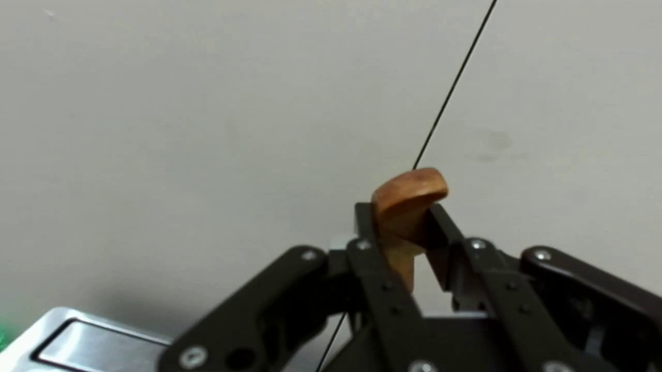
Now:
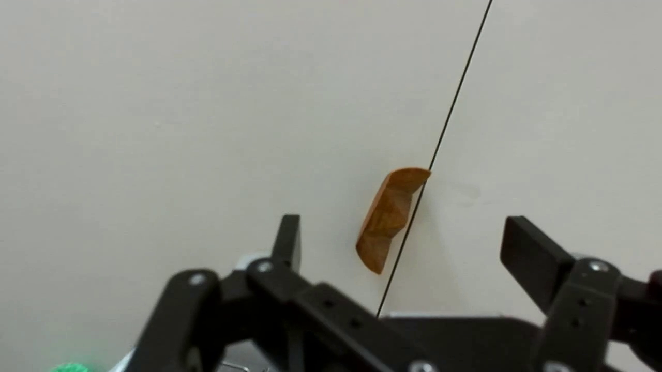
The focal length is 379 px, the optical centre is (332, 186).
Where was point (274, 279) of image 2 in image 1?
on the gripper
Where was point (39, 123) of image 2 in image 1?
out of view
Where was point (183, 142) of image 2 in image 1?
[90, 42]
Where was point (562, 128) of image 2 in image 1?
[638, 57]
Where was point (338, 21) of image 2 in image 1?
out of view
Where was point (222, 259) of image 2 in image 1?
[156, 207]
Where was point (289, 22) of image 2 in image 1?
out of view
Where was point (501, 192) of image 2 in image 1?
[534, 143]
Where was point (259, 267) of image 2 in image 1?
on the gripper
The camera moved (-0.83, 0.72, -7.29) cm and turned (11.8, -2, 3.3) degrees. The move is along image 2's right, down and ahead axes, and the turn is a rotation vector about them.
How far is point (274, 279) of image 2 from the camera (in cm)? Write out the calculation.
Match in image 1: it moves with the camera, so can't triangulate
Estimated depth ≈ 10.9 cm
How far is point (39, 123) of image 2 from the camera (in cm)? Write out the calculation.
Match in image 1: out of view, so can't triangulate
Estimated depth ≈ 28.3 cm
